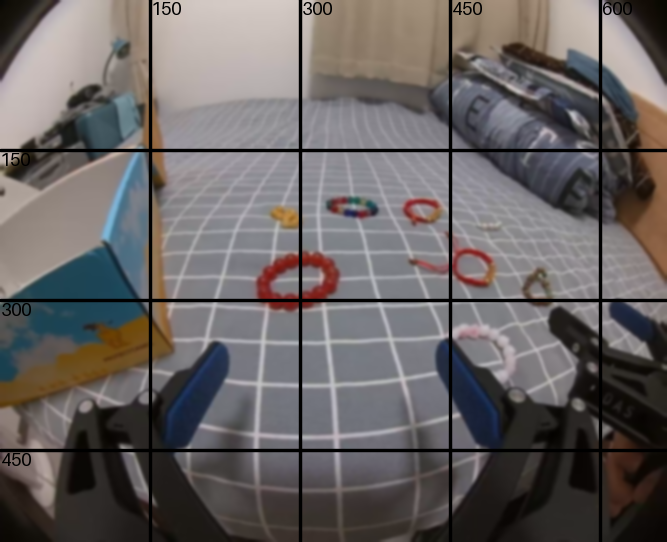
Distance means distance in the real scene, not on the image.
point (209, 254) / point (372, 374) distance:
0.211 m
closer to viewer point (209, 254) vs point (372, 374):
point (372, 374)
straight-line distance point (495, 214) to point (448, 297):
0.261 m
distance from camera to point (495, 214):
0.381 m
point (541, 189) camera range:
0.502 m
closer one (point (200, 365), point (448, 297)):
point (200, 365)
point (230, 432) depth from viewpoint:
0.133 m
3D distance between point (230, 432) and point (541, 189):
0.814 m
